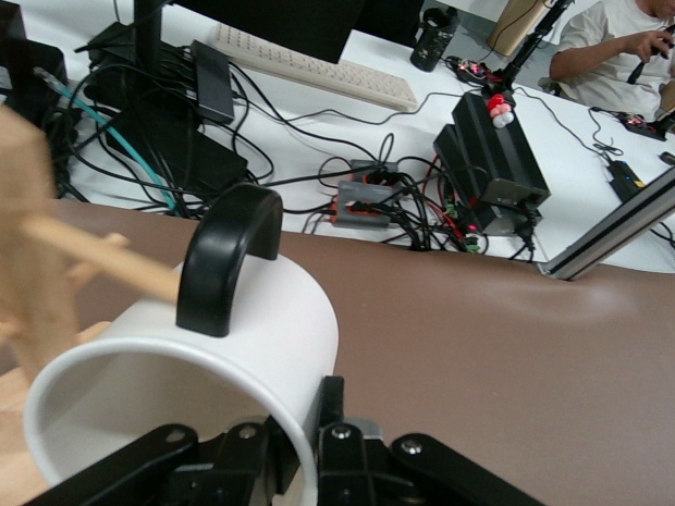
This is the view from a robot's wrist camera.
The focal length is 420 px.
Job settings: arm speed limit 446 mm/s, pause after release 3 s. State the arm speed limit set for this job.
446 mm/s
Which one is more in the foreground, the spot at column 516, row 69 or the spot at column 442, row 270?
The spot at column 442, row 270.
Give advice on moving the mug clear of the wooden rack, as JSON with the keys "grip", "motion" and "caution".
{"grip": "firm but gentle on the rim", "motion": "slide the handle slowly along the peg until it is clear", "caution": "avoid twisting the handle against the peg or tipping the rack"}
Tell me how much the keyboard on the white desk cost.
Can't tell from the photo.
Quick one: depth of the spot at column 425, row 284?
~25.3 inches.
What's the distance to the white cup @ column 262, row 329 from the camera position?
~5.3 inches.
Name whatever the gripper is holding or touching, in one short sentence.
The gripper is holding a white mug with a black handle by its rim.
